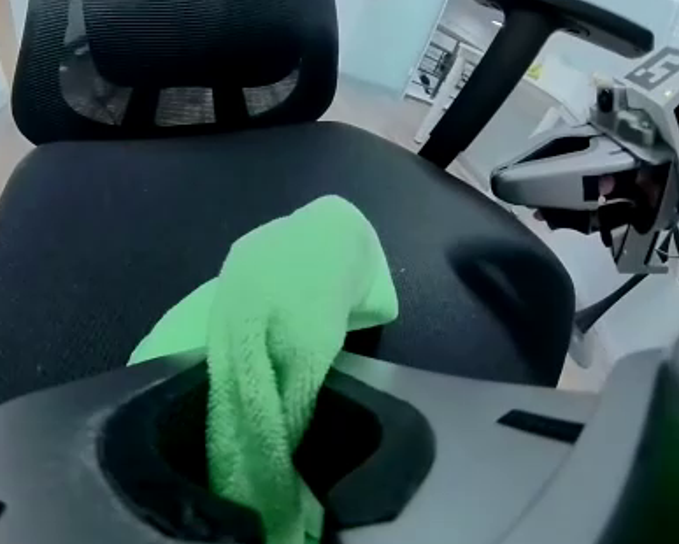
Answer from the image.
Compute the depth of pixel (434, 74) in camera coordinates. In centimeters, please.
278.6 cm
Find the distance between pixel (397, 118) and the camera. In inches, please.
86.2 in
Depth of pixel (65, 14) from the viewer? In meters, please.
0.092 m
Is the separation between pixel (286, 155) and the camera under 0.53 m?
yes
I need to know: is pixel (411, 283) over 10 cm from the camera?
yes
